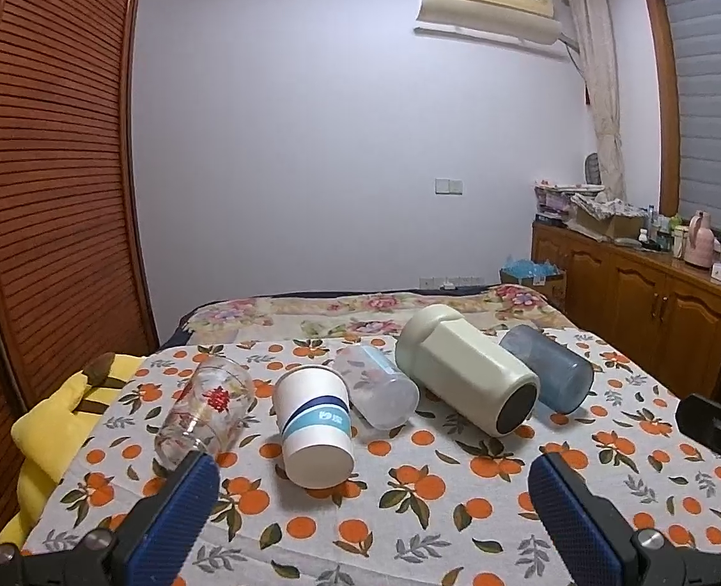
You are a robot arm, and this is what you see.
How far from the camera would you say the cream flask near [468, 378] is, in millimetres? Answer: 327 millimetres
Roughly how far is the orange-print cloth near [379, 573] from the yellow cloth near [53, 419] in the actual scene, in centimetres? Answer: 53.1 centimetres
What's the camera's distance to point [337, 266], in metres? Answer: 2.368 metres
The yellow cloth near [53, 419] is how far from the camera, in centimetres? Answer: 43.3 centimetres
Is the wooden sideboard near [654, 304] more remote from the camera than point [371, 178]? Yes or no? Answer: no
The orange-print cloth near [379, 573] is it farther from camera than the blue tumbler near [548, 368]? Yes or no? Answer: no
